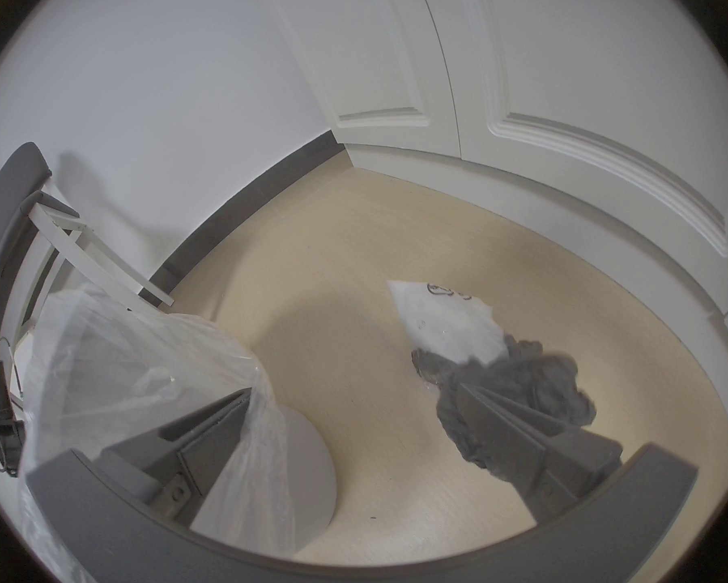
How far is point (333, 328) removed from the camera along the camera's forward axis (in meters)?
0.287

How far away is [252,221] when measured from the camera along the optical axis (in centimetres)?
63.4

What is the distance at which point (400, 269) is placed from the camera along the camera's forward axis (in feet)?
0.993

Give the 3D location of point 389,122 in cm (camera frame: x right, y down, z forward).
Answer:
(4.8, -30.1, 30.9)

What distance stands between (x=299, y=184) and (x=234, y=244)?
299 millimetres

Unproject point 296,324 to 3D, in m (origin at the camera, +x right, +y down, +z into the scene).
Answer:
(-0.104, 0.052, 0.314)

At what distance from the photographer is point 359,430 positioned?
7.98 inches

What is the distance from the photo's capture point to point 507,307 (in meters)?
0.218

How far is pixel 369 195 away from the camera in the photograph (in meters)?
0.447

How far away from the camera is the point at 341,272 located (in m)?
0.341

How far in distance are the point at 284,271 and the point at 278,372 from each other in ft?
0.669

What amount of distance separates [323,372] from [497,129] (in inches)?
14.34

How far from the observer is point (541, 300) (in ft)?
0.669

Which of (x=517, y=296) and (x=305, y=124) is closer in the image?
(x=517, y=296)

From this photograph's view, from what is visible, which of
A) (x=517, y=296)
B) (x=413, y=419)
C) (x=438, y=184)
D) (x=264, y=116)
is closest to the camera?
(x=413, y=419)

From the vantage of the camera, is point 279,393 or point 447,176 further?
point 447,176

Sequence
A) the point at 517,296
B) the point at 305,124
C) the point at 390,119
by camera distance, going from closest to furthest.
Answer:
1. the point at 517,296
2. the point at 390,119
3. the point at 305,124

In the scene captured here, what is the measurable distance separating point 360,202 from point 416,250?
0.207 meters

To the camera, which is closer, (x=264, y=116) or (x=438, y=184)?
(x=438, y=184)

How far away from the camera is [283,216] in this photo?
548mm

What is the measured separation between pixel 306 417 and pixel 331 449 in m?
0.051

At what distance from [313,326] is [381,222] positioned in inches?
8.82

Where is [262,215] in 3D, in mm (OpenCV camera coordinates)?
(-336, -250, 623)
